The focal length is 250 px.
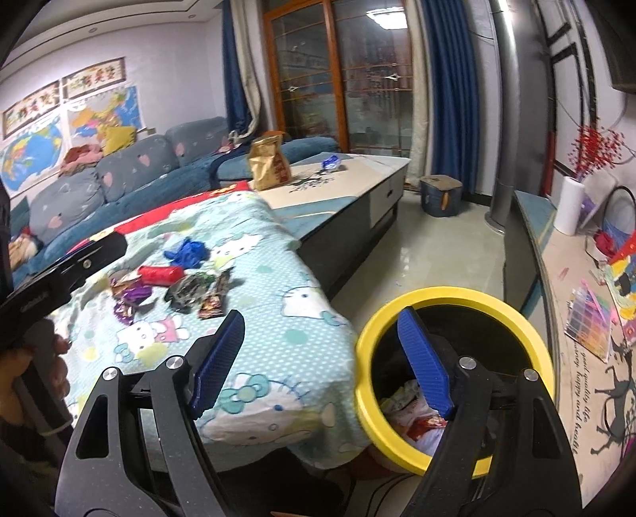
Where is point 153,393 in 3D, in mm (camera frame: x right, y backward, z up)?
(-50, -52, -42)

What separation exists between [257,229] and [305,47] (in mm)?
2650

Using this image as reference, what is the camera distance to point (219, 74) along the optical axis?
2541mm

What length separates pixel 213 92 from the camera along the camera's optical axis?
9.021 feet

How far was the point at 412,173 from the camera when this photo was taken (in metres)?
1.860

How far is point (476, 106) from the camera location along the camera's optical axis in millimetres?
1283

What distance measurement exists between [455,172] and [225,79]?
8.655 feet

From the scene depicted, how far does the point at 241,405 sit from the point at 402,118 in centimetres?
244.4

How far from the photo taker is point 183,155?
242.0cm

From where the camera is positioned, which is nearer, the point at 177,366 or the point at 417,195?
the point at 177,366

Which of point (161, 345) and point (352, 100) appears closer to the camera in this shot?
point (161, 345)

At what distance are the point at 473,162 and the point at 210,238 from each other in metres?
1.920

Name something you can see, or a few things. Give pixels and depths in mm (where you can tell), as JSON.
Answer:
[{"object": "blue sofa", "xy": [119, 175], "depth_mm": 1839}, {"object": "gold bag", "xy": [268, 163], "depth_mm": 1068}, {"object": "coffee table", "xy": [358, 175], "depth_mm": 1174}, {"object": "yellow-rimmed bin", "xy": [457, 296], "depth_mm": 316}, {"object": "low TV bench", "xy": [557, 255]}]

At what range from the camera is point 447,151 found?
159.7 cm

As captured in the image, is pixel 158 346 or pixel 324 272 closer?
pixel 158 346

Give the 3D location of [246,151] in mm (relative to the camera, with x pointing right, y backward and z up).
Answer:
(-670, -2090, 950)

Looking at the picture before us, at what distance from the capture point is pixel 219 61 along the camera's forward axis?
2408 mm

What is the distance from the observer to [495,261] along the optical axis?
1.122 m
